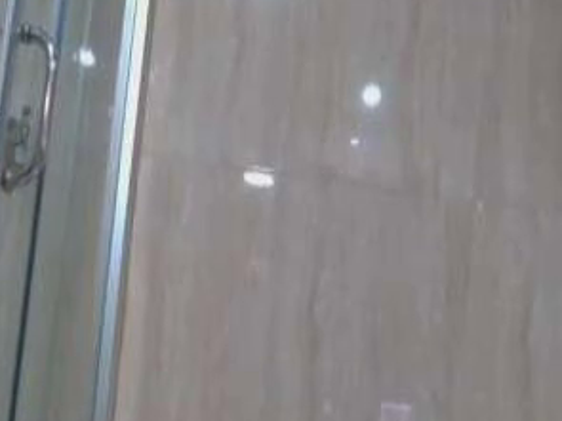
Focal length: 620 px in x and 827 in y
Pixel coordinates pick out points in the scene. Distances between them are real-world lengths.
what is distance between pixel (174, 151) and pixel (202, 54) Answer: distance from pixel (174, 151) to pixel (202, 54) is roughly 15.6 cm
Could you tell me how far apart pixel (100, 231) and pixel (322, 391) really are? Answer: The vector from pixel (100, 231) to pixel (322, 391) has a length of 44.5 cm.
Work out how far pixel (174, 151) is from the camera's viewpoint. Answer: In this image, the depth of pixel (174, 151) is roughly 116.8 cm.
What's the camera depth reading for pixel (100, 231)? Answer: The distance between the camera and pixel (100, 231) comes out to 108.2 cm.
